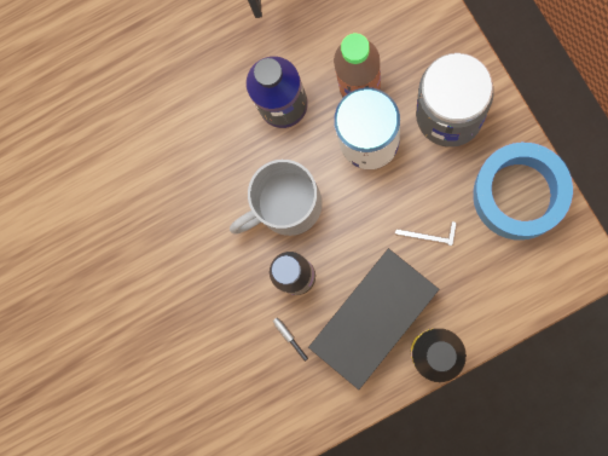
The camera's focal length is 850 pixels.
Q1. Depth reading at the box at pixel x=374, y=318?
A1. 97.3 cm

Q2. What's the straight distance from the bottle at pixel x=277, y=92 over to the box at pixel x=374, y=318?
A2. 27.9 cm

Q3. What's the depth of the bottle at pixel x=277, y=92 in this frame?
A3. 95.0 cm

